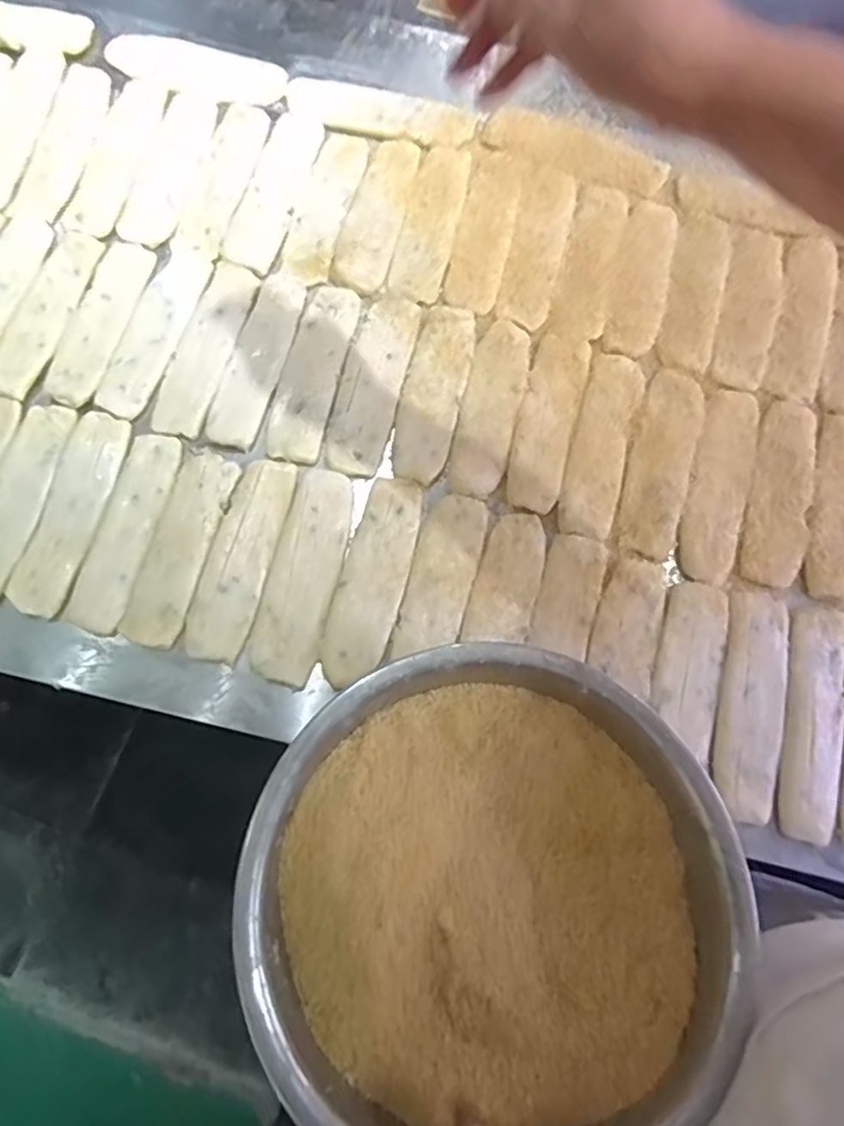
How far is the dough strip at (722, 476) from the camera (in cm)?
62.1
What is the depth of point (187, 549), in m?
0.574
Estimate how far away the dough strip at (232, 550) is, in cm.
58.2
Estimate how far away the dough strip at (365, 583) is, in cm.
57.8
